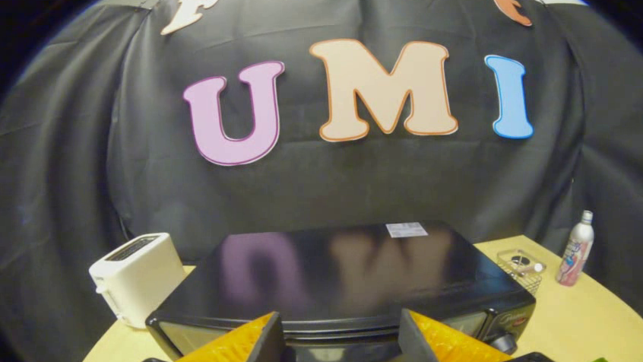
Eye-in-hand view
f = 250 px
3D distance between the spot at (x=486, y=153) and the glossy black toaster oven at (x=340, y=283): 0.62 metres
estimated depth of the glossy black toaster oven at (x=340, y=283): 0.20 metres
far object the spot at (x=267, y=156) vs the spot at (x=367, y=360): the spot at (x=267, y=156)
